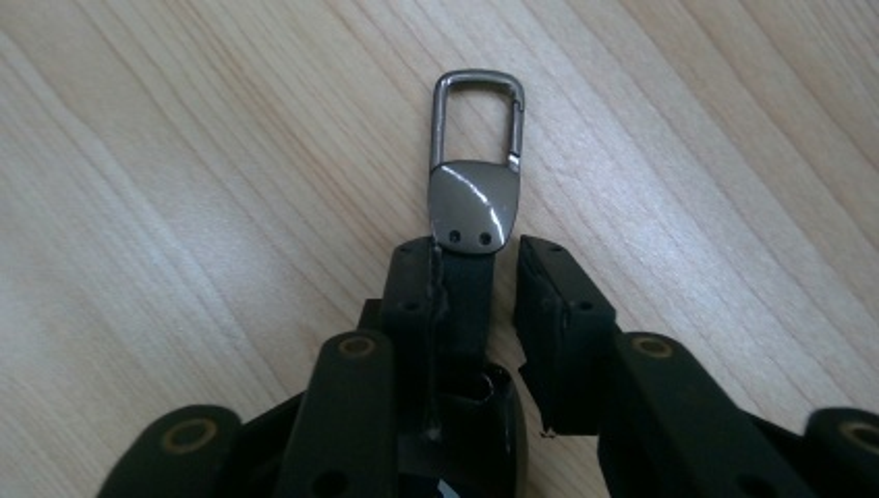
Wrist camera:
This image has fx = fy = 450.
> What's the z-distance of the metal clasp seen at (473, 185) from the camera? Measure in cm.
8.7
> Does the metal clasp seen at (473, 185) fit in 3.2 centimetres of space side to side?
Yes.
